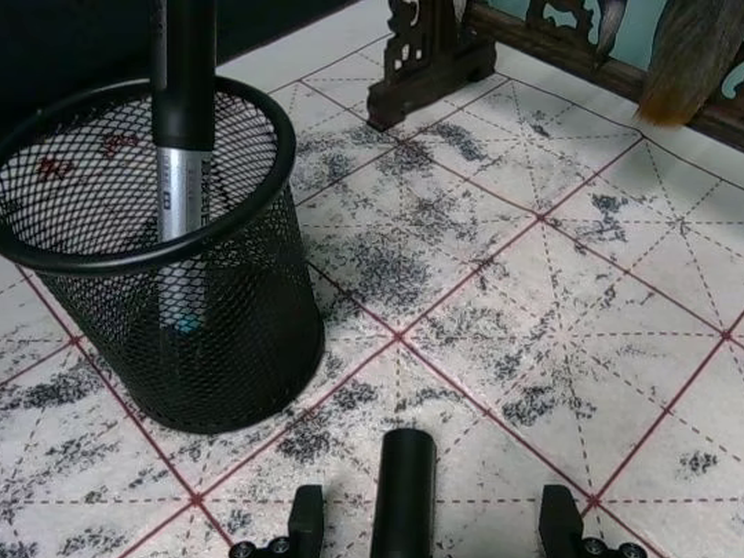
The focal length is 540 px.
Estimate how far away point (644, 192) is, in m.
0.285
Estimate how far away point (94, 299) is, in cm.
14.4
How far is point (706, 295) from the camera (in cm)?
24.3
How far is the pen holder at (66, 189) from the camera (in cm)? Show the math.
Physical size: about 12.0 cm
Opposite edges: (120, 84), (170, 426)
Apparent size = sqrt((170 - 120)^2 + (426 - 84)^2) = 346 px
Depth = focal length * physical size / apparent size = 540 * 12.0 / 346 = 18.7 cm
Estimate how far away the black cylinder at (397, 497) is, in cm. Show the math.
Physical size: about 1.8 cm
Opposite edges: (378, 496), (433, 501)
Apparent size = sqrt((433 - 378)^2 + (501 - 496)^2) = 55 px
Depth = focal length * physical size / apparent size = 540 * 1.8 / 55 = 17.7 cm
